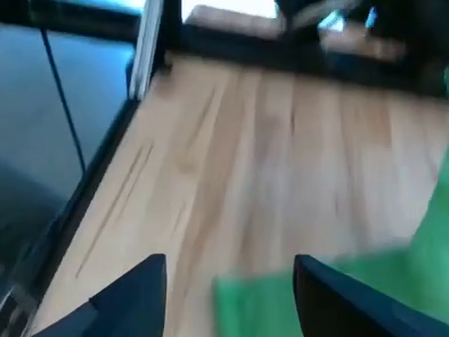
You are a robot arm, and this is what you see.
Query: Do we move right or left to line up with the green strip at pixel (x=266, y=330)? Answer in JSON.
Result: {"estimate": "right"}
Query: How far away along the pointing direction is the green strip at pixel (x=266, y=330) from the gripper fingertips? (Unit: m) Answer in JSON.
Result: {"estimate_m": 0.143}
